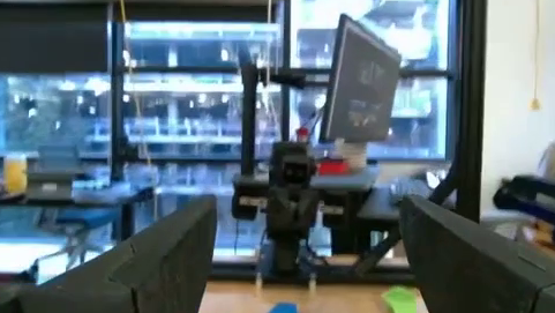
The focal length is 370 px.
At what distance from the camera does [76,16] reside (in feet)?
8.933

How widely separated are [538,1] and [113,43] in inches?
122.48

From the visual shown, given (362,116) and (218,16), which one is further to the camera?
(218,16)

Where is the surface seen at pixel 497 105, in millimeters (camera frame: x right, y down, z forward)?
(1632, -378, 2760)

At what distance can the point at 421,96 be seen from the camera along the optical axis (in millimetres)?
2967

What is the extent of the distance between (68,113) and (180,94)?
894 mm

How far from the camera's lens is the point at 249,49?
9.254 feet

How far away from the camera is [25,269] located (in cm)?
210.9

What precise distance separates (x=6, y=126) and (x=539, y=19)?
160.81 inches

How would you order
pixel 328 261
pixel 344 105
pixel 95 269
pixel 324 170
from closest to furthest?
pixel 95 269
pixel 328 261
pixel 344 105
pixel 324 170

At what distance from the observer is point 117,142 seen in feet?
9.536

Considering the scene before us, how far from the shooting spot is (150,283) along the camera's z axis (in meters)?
0.064

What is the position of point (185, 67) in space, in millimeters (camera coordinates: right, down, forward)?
(-713, -686, 2842)

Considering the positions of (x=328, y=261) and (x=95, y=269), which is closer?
(x=95, y=269)

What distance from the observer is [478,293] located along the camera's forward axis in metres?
0.073

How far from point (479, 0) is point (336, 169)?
82.5cm

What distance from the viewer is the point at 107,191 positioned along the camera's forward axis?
78.25 inches

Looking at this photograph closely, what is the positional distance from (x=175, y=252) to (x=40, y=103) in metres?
3.370

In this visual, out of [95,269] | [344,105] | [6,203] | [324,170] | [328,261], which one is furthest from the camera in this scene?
[6,203]

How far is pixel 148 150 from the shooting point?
9.630 feet

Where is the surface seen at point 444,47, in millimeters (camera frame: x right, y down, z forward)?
(1303, -847, 2886)

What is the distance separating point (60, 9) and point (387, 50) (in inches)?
99.98

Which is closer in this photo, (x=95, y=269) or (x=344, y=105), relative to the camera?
(x=95, y=269)
